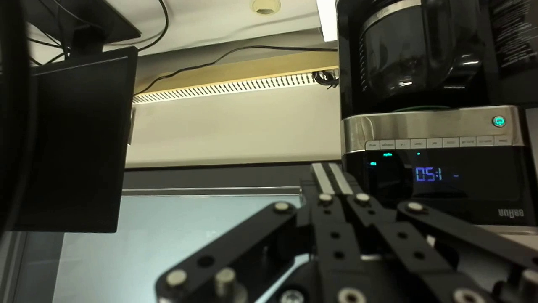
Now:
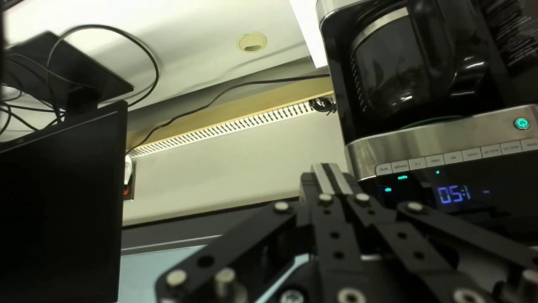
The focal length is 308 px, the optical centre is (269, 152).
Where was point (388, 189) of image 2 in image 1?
[373, 163]
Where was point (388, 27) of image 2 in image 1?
[400, 13]
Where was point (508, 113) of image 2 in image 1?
[490, 111]
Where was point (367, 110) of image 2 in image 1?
[367, 90]
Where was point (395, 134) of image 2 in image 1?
[388, 115]
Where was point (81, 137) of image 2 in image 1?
[89, 77]
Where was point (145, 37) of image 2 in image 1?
out of view
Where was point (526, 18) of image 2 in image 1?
[527, 24]
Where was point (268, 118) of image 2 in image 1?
[270, 83]
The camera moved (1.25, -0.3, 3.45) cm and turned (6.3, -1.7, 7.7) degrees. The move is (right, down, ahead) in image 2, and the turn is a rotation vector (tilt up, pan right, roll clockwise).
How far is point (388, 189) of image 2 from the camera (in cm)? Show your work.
Match in image 1: (373, 163)
Lens distortion: small
With the camera's turn undone = (373, 163) rotated by (-6.3, 1.7, -7.7) degrees = (387, 182)
Disparity in y = 182 − 189 = -7 px, too small to triangulate
Depth by eye ≈ 31.6 cm
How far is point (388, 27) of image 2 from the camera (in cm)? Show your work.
Match in image 1: (400, 13)
Lens distortion: small
With the camera's turn undone = (400, 13) rotated by (-6.3, 1.7, -7.7) degrees = (388, 34)
Disparity in y = 34 − 27 = 7 px, too small to triangulate
Depth by eye ≈ 38.9 cm
